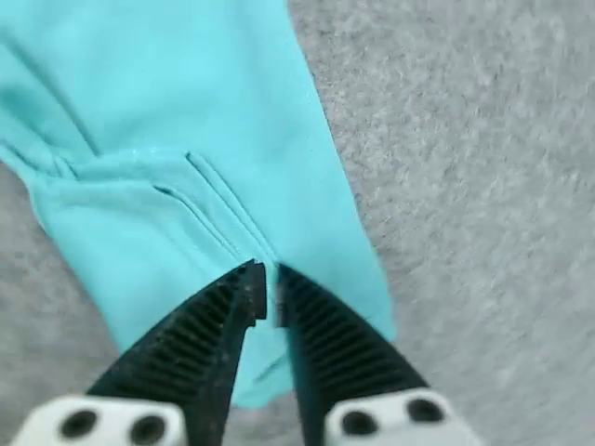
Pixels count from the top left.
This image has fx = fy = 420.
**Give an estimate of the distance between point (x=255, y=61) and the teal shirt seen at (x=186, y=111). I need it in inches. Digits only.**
1.4

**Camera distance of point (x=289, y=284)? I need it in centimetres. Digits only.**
12.4

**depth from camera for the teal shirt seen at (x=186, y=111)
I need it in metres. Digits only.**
0.176

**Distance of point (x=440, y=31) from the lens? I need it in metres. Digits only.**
0.197

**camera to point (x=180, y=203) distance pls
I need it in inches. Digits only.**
7.3

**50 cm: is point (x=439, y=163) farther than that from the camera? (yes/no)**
no

